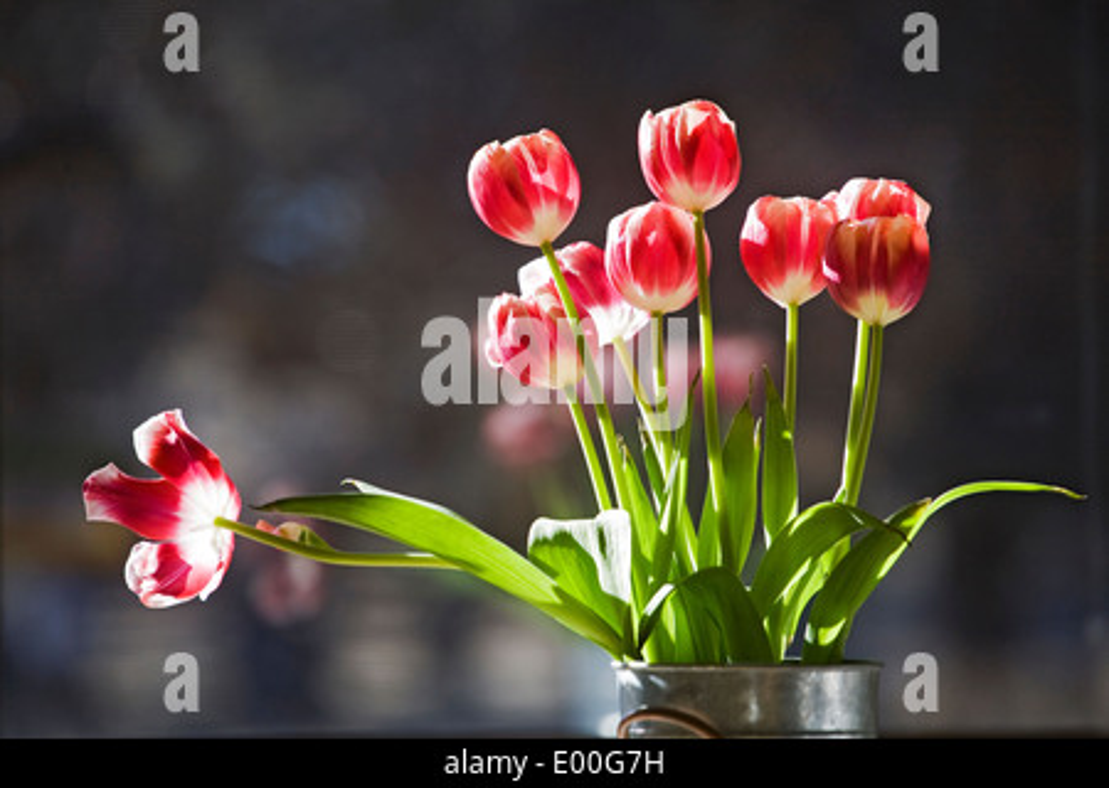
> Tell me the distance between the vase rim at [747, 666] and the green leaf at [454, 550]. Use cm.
14.6 cm
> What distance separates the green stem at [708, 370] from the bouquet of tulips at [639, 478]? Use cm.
7.0 cm
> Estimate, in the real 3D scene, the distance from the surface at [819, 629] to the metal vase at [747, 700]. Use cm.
8.2 cm
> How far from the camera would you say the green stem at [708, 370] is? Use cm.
96.0 cm
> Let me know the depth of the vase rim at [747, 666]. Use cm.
86.3 cm
